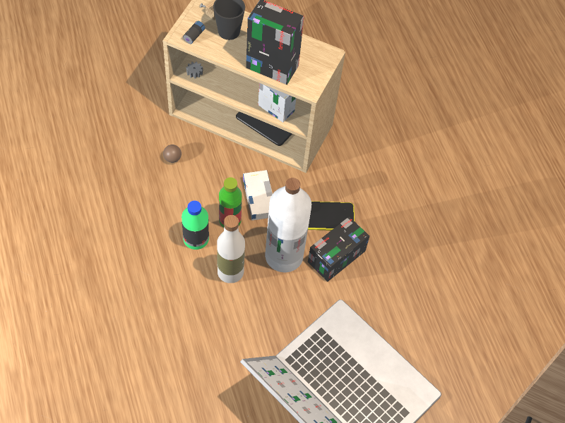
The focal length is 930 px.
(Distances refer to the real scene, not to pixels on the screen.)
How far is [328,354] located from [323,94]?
22.39 inches

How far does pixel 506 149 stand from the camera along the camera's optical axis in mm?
2315

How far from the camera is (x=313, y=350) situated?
200.3 centimetres

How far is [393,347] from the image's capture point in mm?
2017

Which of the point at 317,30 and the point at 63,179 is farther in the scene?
the point at 317,30

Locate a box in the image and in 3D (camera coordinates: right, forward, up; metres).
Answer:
(258, 193), at (-0.057, 2.178, 0.042)

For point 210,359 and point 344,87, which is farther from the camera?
point 344,87

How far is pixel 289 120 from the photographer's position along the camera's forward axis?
214.3 centimetres

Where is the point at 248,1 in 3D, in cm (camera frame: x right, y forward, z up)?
(-9.1, 251.4, 57.0)

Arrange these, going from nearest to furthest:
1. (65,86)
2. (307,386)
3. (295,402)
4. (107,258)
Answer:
(295,402) < (307,386) < (107,258) < (65,86)

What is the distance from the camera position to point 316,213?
2181mm

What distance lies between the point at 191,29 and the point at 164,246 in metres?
0.49

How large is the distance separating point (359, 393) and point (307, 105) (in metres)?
0.68

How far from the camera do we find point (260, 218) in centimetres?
216.9

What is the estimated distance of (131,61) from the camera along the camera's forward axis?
7.837 feet

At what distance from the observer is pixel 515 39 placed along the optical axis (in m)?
2.50

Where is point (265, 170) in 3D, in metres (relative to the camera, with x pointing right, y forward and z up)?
(-0.040, 2.213, 0.099)

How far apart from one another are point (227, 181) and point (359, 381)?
1.698 ft
